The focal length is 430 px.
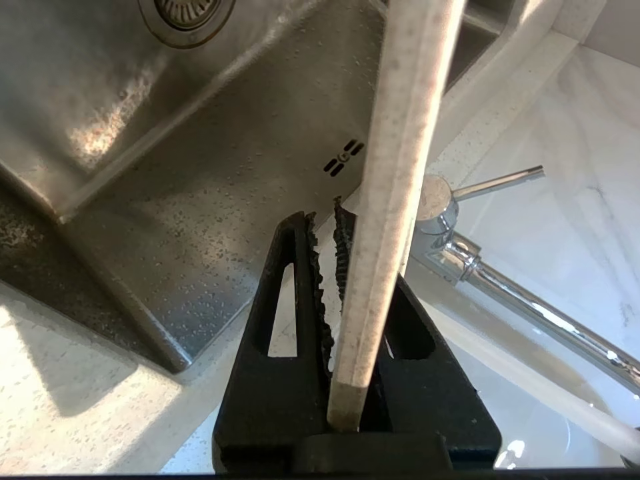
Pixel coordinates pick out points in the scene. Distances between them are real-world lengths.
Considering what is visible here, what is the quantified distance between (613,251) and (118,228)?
1.697ft

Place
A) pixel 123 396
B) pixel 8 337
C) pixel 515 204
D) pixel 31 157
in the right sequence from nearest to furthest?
pixel 8 337
pixel 123 396
pixel 31 157
pixel 515 204

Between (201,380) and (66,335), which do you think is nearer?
(66,335)

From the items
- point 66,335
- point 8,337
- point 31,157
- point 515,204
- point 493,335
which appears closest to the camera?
point 8,337

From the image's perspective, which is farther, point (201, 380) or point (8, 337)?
point (201, 380)

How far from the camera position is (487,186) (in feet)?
1.18

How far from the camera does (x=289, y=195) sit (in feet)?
1.35

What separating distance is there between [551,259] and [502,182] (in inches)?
6.81

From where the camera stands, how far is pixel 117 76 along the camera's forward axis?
0.36 m

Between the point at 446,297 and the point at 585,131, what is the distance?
11.84 inches

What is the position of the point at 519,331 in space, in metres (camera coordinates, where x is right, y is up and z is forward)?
(0.197, -0.091, 0.443)

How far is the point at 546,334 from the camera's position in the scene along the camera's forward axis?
0.44 m

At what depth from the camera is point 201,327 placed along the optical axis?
360mm

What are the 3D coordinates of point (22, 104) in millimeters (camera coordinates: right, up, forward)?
(-230, 105, 310)

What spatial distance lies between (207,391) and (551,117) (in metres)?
0.53

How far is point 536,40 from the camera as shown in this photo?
59.4cm

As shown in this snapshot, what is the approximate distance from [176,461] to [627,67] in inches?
29.11

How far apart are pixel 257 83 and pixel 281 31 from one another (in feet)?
0.25

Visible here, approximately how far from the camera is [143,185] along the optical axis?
16.32 inches

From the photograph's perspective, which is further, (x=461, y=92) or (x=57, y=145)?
(x=461, y=92)

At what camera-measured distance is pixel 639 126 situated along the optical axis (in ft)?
1.86

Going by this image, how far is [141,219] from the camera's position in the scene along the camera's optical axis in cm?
40.1

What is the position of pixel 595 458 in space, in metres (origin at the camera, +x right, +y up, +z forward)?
(0.243, -0.194, 0.399)
